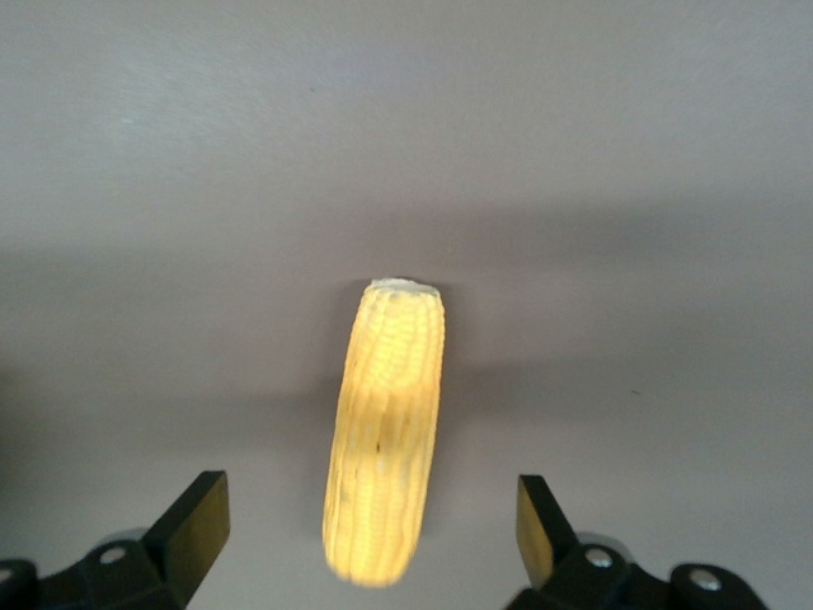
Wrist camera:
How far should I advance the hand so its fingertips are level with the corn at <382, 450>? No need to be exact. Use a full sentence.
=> The corn at <382, 450> lies ahead of the gripper tips, along the gripper axis, by 2 in.
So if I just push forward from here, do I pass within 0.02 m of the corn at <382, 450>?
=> Yep.
